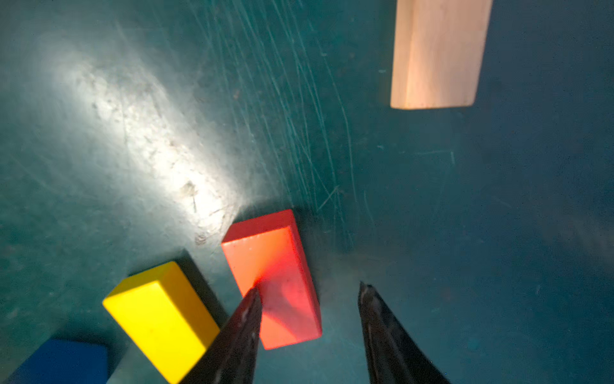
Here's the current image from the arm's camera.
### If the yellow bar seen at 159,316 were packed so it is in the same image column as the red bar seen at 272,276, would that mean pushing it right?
Yes

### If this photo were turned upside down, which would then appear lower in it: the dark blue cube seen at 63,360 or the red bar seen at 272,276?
The red bar

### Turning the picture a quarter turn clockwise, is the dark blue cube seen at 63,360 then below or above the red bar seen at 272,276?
Above

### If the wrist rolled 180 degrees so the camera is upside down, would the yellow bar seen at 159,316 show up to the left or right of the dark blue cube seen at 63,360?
Left

